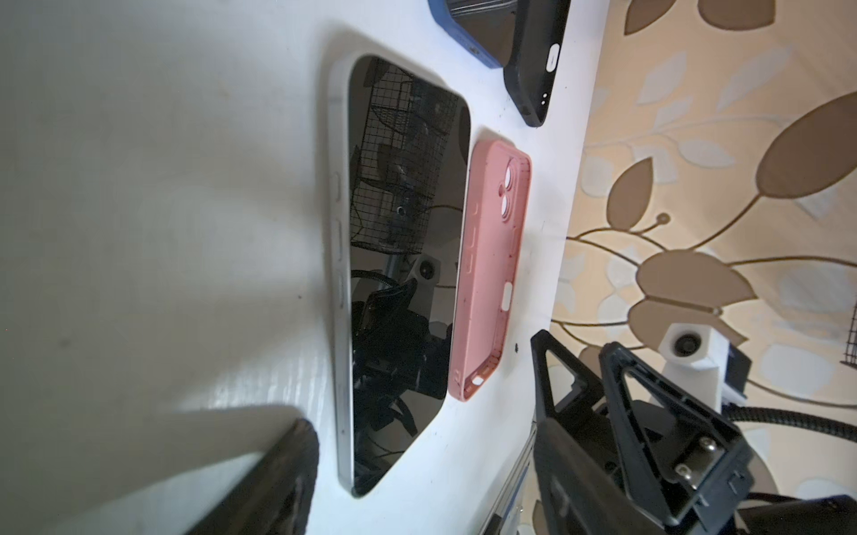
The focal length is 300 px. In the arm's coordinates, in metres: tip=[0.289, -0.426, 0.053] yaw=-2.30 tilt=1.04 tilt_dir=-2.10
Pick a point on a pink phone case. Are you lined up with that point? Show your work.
Pink phone case: at (498, 190)
Spot straight below the gripper: (356, 405)
Error right in the image ≈ 0.129 m
Error up in the image ≈ 0.066 m
Image right, in the arm's axes = (cos(yaw), sin(yaw)) = (cos(-2.30), sin(-2.30)) = (-0.666, -0.746)
Image up, in the arm's axes = (-sin(yaw), cos(yaw)) = (0.746, -0.666)
Move = error right · image right + error up · image up = 0.129 · (-0.666, -0.746) + 0.066 · (0.746, -0.666) = (-0.037, -0.140) m
Goal = tip + move = (0.289, -0.426) + (-0.037, -0.140) = (0.252, -0.566) m
Length of the move = √((-0.037)² + (-0.140)²) = 0.145 m
Lined up (within 0.02 m)? 0.145 ≥ 0.02, so no
